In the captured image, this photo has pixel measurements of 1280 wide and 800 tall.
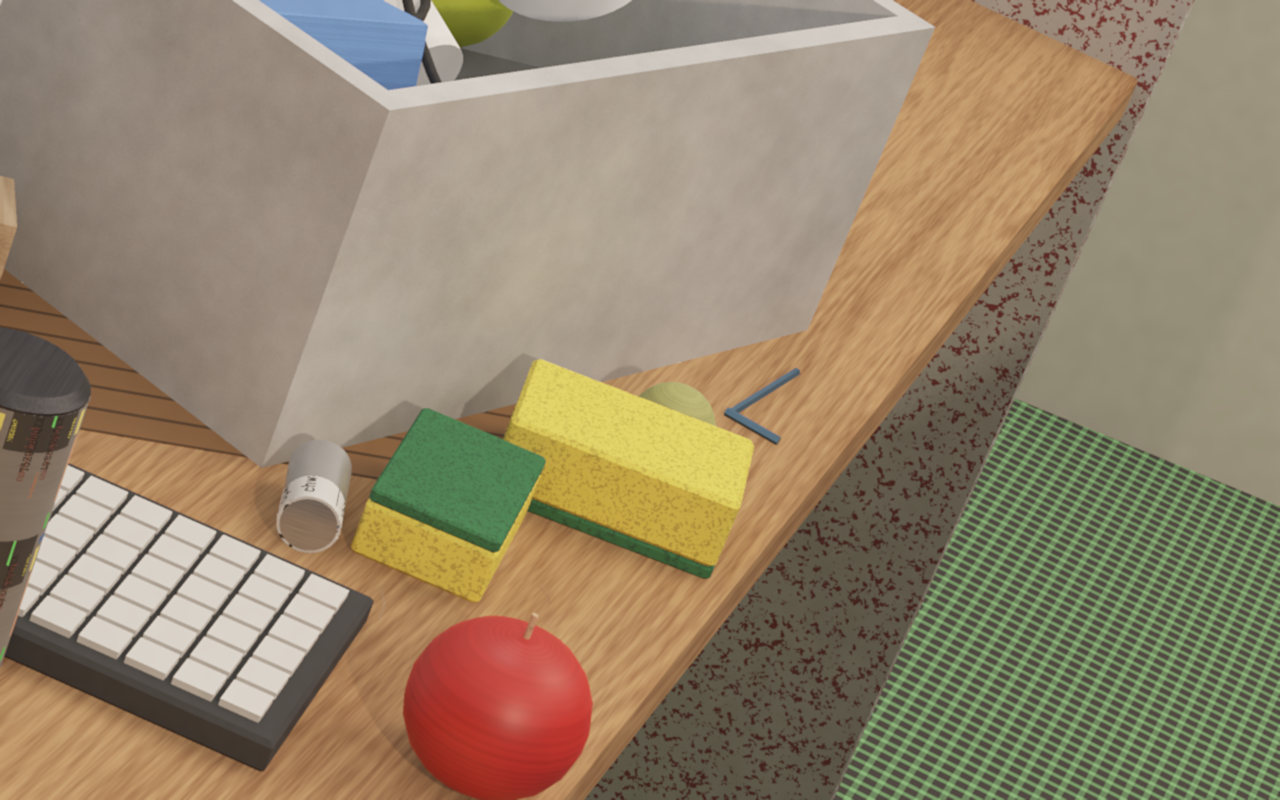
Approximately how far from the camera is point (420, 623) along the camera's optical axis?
1.557 metres

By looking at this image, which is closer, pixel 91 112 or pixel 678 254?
pixel 91 112

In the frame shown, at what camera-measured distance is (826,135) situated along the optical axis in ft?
6.032

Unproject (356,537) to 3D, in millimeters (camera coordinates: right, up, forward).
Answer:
(-114, -56, 1582)

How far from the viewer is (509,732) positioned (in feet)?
4.667

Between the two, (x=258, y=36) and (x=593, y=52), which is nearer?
(x=258, y=36)

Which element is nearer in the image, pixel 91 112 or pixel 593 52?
pixel 91 112

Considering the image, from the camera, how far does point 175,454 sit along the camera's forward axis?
1606 mm

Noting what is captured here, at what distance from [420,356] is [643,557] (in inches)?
5.04

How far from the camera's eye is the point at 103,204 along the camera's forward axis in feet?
5.418

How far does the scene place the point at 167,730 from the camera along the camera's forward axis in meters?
1.427

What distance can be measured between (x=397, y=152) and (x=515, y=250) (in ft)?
0.409

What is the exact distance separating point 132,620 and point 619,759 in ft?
4.253

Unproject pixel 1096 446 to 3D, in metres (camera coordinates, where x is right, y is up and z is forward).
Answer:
(0.503, -0.051, 4.318)

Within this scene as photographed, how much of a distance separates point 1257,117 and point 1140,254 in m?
0.201

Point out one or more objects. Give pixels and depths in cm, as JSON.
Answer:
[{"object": "hex key", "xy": [753, 399], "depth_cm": 183.6}, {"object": "battery", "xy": [314, 496], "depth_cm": 156.1}]

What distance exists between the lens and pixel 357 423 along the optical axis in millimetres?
1659

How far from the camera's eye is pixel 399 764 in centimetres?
146.2
